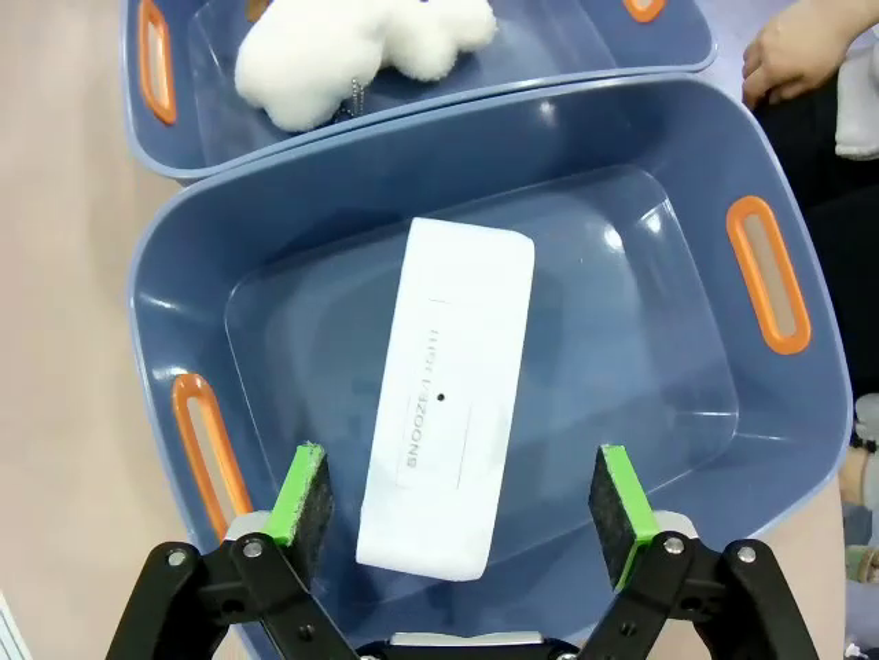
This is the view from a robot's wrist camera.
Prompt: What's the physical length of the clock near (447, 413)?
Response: 129 millimeters

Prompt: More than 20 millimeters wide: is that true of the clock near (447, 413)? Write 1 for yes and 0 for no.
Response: 1

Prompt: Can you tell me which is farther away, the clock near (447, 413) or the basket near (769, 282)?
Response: the basket

